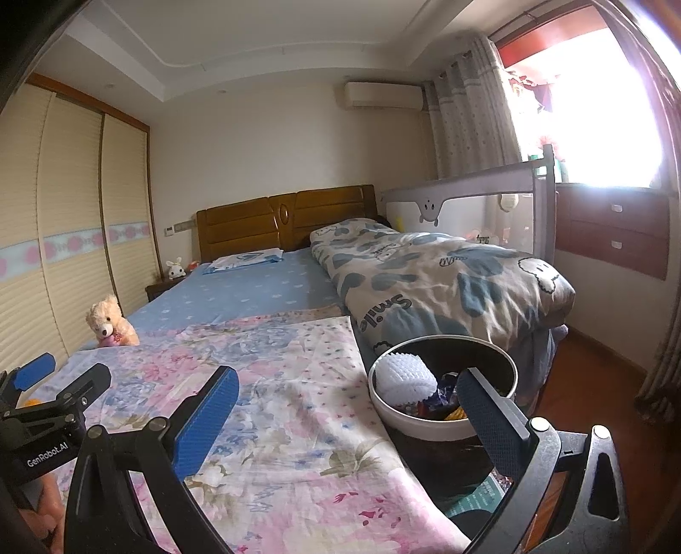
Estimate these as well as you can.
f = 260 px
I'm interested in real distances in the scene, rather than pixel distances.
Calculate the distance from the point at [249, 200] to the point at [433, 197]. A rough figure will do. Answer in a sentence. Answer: The straight-line distance between the point at [249, 200] and the point at [433, 197] is 1.7 metres.
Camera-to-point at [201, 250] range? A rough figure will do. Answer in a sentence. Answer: Looking through the camera, the point at [201, 250] is about 2.3 metres away.
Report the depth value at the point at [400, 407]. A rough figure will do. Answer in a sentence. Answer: From the viewpoint of this photo, the point at [400, 407] is 0.3 metres away.
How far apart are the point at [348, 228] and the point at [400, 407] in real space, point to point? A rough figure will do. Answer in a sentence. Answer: The direct distance between the point at [348, 228] and the point at [400, 407] works out to 2.0 metres.
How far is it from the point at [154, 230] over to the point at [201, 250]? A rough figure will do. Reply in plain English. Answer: Straight-line distance, the point at [154, 230] to the point at [201, 250]: 0.7 metres.
